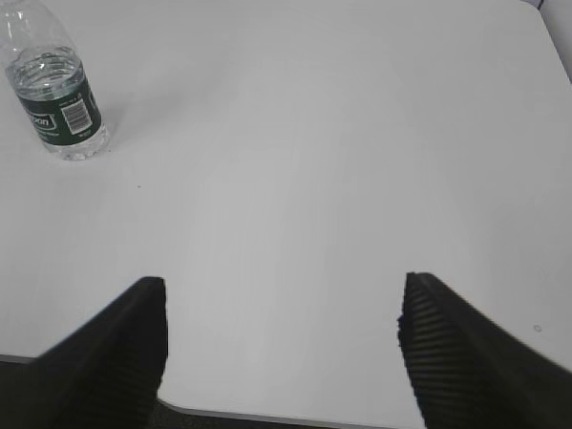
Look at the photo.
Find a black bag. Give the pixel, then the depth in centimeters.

I don't see any black bag in this image.

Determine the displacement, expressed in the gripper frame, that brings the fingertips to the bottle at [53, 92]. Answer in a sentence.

Move 18.1 cm left, 0.4 cm up and 28.8 cm forward.

